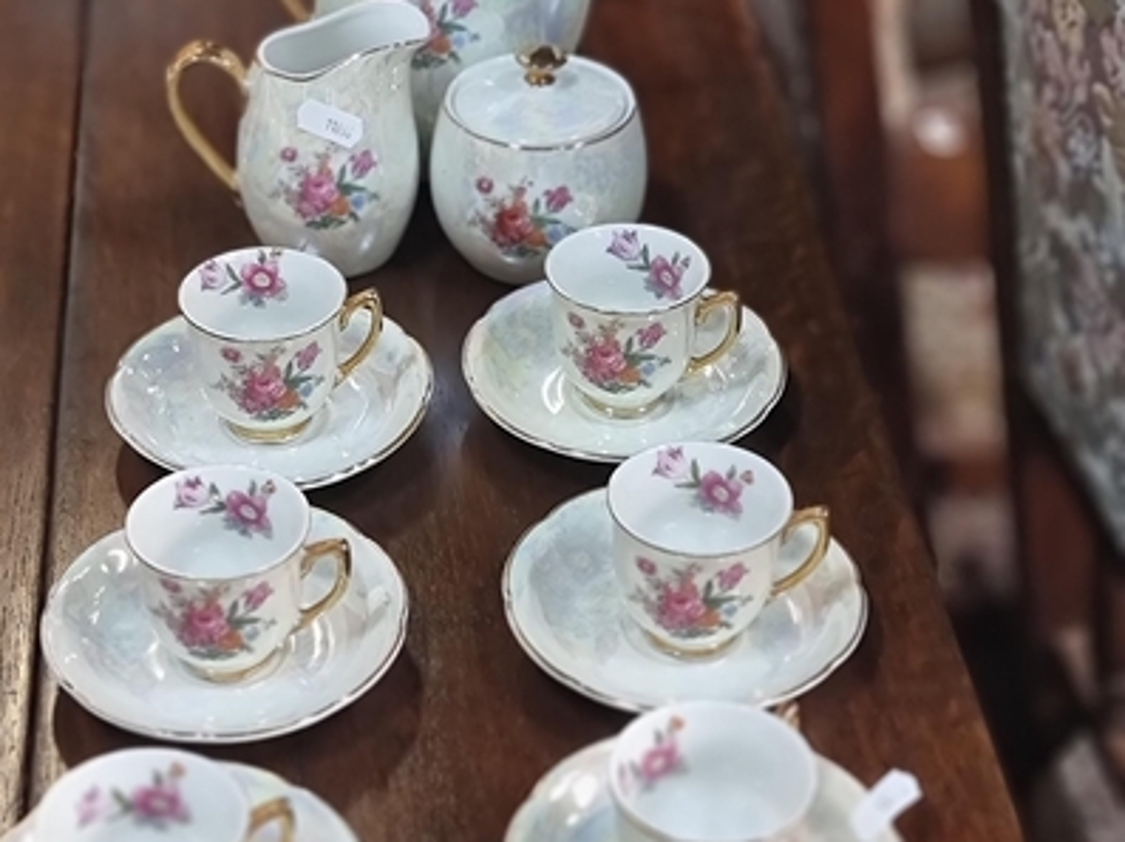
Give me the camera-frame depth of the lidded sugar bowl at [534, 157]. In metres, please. It's about 1.196 metres away.
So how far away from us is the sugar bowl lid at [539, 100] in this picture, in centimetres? Estimated at 121.8 centimetres.
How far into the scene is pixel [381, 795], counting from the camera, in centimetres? 100.7 centimetres, roughly.
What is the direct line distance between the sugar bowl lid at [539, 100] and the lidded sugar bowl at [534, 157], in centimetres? 3.2 centimetres
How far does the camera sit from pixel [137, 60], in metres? That's 1.411 metres.
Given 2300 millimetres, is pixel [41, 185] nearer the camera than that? yes
